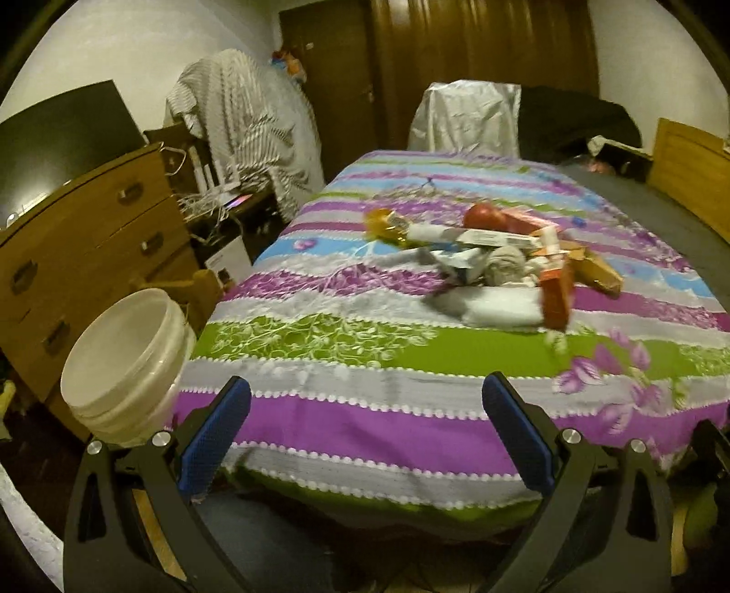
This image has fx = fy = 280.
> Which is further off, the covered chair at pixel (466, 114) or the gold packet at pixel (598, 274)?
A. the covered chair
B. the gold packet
A.
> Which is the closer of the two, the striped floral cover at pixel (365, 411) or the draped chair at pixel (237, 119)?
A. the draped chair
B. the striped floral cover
B.
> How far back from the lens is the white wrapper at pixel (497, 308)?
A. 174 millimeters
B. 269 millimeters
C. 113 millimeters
B.
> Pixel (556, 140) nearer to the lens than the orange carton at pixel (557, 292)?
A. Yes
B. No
B.
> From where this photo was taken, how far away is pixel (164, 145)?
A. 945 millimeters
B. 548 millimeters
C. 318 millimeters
A.
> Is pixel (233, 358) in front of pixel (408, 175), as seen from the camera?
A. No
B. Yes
B.
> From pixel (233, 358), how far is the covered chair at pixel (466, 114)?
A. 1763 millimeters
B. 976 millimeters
A.
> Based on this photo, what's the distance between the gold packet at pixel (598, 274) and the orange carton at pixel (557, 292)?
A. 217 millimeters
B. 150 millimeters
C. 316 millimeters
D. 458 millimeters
B.
